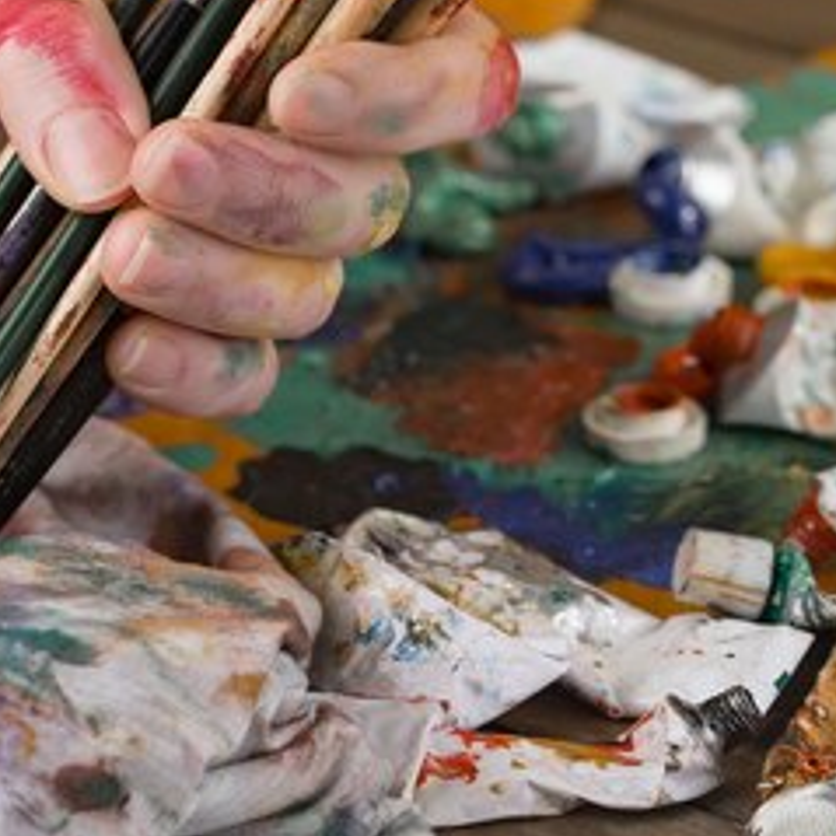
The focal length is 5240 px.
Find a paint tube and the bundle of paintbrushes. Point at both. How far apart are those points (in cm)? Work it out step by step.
Paint tube: at (578, 620), depth ≈ 94.7 cm
Bundle of paintbrushes: at (211, 26), depth ≈ 92.5 cm
Difference in the image plane ≈ 12.6 cm
Depth difference = 94.7 - 92.5 = 2.2 cm
Distance = sqrt(difference in the image plane^2 + depth difference^2) = sqrt(12.6^2 + 2.2^2) = 12.8 cm
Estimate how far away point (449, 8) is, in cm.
91.8
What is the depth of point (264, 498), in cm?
100.9
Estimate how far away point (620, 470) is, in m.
1.017
